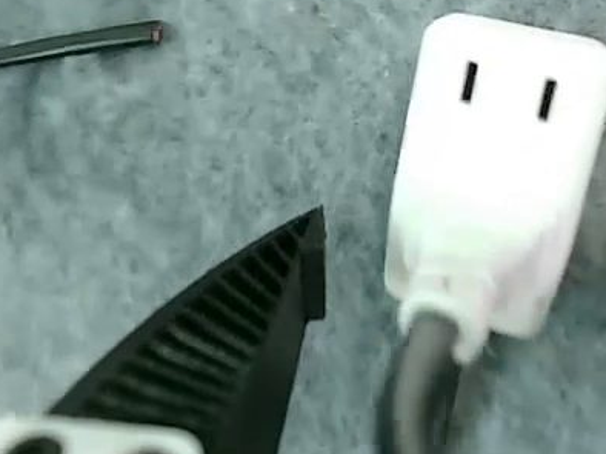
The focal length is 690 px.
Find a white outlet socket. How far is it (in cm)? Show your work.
Location: (497, 162)
Edge pixels: (458, 362), (526, 25)
Size in pixels = √((526 - 458)² + (362 - 25)²) = 344 px
Physical size ≈ 5.6 cm
Depth = focal length · physical size / size in pixels = 690 · 5.6 / 344 = 11.2 cm
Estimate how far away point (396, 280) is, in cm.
12.0
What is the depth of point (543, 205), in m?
0.11
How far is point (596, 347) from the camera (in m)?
0.13
